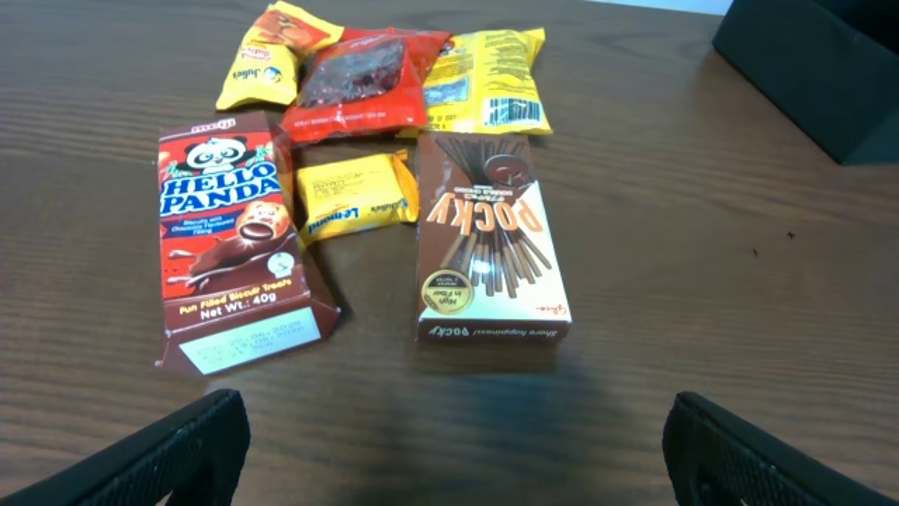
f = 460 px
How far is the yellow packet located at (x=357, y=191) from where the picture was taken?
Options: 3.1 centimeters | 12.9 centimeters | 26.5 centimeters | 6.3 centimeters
26.5 centimeters
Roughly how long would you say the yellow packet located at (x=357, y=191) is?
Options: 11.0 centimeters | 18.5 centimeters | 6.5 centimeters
6.5 centimeters
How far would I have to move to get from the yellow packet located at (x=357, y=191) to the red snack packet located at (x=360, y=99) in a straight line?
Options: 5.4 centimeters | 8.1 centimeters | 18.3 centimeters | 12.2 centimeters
8.1 centimeters
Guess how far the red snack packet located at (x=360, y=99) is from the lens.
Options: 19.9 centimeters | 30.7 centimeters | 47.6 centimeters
30.7 centimeters
